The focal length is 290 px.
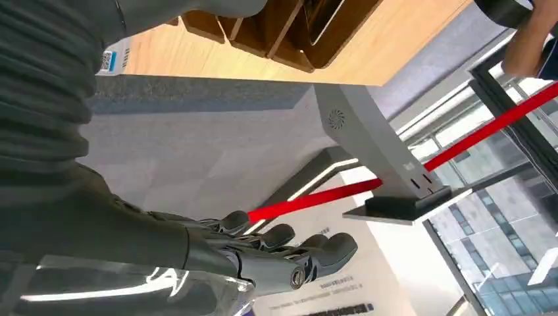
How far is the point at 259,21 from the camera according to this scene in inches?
6.84

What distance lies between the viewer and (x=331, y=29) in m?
0.168

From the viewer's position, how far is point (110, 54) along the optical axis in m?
0.234

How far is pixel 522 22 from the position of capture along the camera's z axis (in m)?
0.677

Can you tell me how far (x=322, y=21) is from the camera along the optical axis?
5.15 inches

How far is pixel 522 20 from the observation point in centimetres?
67.4

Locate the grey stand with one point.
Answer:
(376,151)

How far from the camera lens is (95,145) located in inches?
64.16
